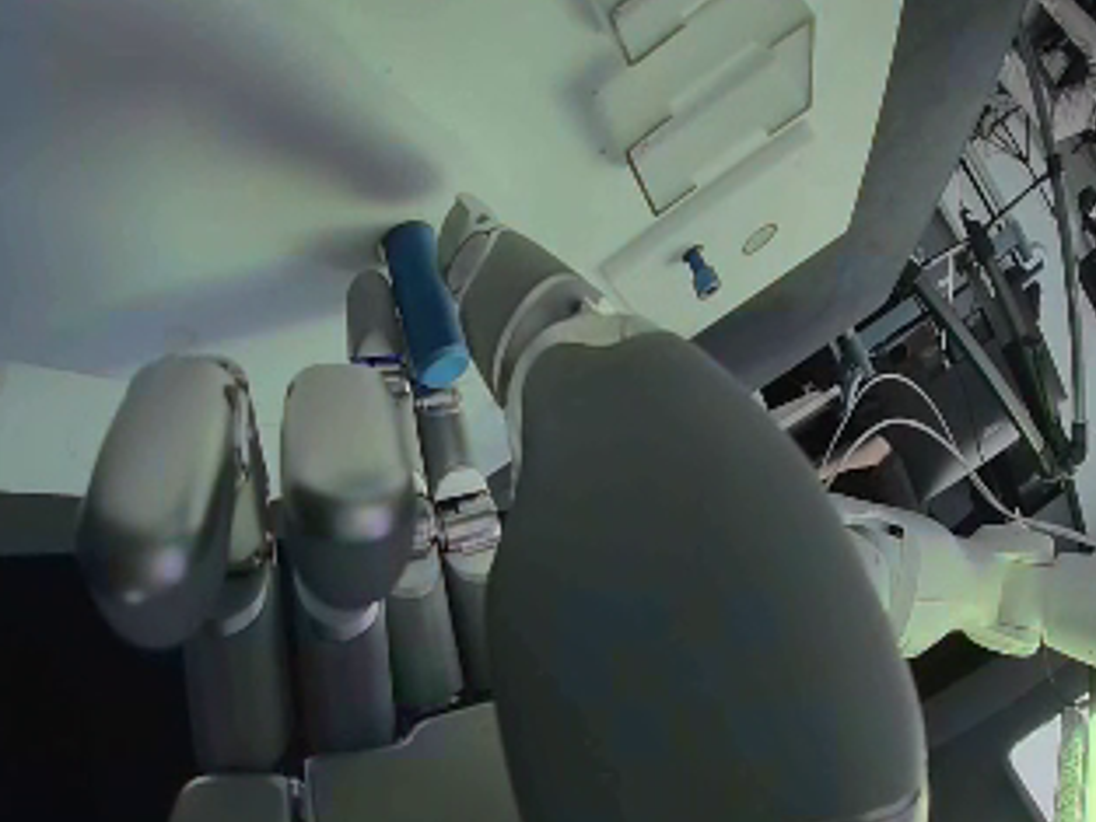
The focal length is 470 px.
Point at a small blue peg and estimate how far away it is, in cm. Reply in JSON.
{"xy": [425, 302], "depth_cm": 11.8}
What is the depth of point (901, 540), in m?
0.326
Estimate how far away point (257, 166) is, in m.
0.100
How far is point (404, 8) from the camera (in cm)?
8.7
